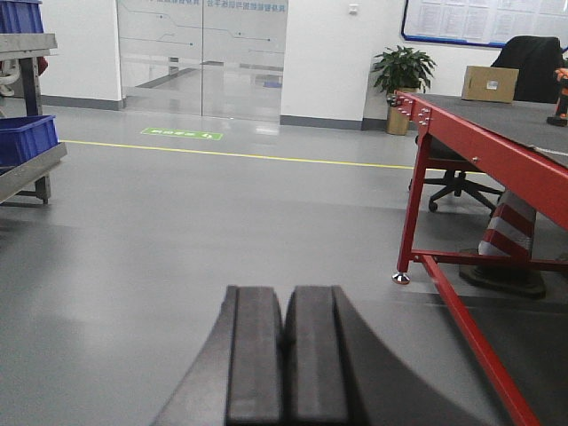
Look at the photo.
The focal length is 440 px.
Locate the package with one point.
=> 491,83
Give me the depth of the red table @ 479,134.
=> roughly 1.34 metres
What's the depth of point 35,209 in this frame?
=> roughly 2.39 metres
